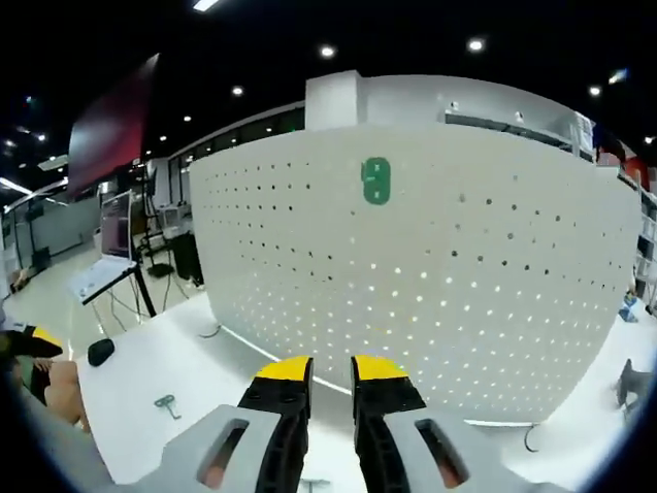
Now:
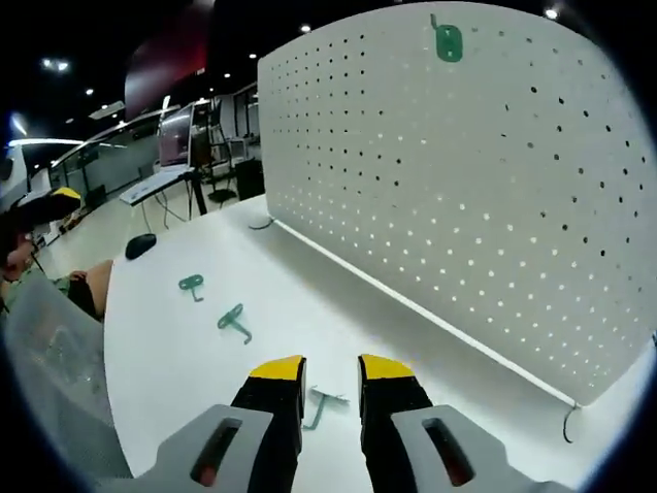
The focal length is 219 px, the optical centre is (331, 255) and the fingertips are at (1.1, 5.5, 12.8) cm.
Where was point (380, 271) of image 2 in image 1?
[326, 360]
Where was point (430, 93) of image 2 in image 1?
[360, 222]
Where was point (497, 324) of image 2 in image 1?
[441, 389]
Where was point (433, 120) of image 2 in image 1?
[364, 241]
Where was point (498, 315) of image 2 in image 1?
[440, 383]
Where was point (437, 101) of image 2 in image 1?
[367, 229]
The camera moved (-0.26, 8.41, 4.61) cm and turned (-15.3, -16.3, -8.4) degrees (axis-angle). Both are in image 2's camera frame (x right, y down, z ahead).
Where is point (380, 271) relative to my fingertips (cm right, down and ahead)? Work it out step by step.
In image 1: (326, 360)
Lens distortion: too large to triangulate
Depth by eye ≈ 29.5 cm
Right of the camera = (x - centre x) × depth / focal length = (380 - 331) × 29.5 / 219 = 6.6 cm
Down from the camera = (y - centre y) × depth / focal length = (271 - 255) × 29.5 / 219 = 2.2 cm
Offset = (right, down, depth) - fingertips = (6.6, 2.2, 29.5) - (1.1, 5.5, 12.8) = (5.5, -3.3, 16.7) cm
Is that point where the fingertips would close? no
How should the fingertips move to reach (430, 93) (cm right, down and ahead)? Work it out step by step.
In image 1: (360, 222)
Lens distortion: too large to triangulate
Depth by eye ≈ 14.3 cm
Right of the camera ≈ 9.1 cm
Down from the camera ≈ -14.9 cm
Offset = (right, down, depth) - fingertips = (9.1, -14.9, 14.3) - (1.1, 5.5, 12.8) = (8.0, -20.4, 1.5) cm
Is that point where the fingertips would close? no
